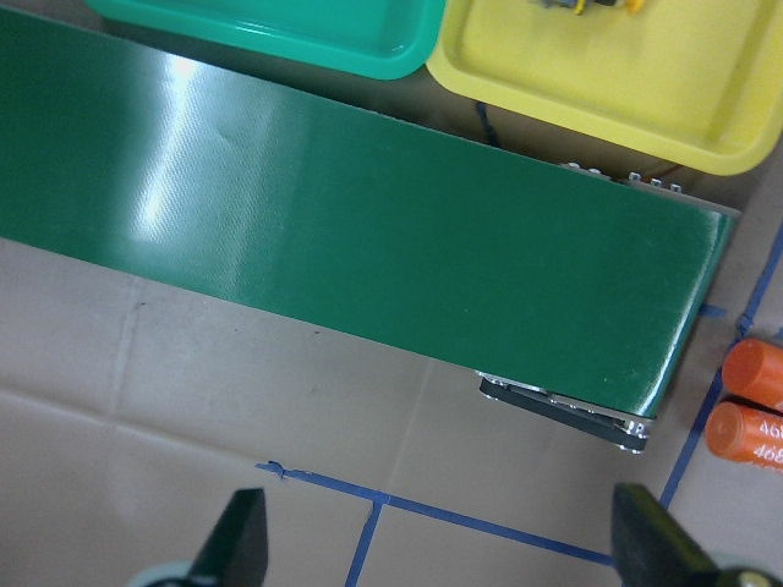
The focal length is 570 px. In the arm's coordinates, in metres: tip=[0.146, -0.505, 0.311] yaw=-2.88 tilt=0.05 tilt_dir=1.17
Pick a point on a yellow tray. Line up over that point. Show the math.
Yellow tray: at (675, 82)
Spot straight below the gripper: (423, 331)
Offset right in the image ≈ 0.191 m
Offset up in the image ≈ 0.175 m
Image right, in the arm's axes = (cos(yaw), sin(yaw)) = (cos(-2.88), sin(-2.88)) = (-0.966, -0.259)
Image up, in the arm's axes = (-sin(yaw), cos(yaw)) = (0.259, -0.966)
Move = offset right × image right + offset up × image up = 0.191 × (-0.966, -0.259) + 0.175 × (0.259, -0.966) = (-0.139, -0.219) m
Target = tip + move = (0.146, -0.505) + (-0.139, -0.219) = (0.007, -0.724) m
Distance to move = √((-0.139)² + (-0.219)²) = 0.259 m
Lined up before the move (within 0.02 m)? 0.259 ≥ 0.02, so no
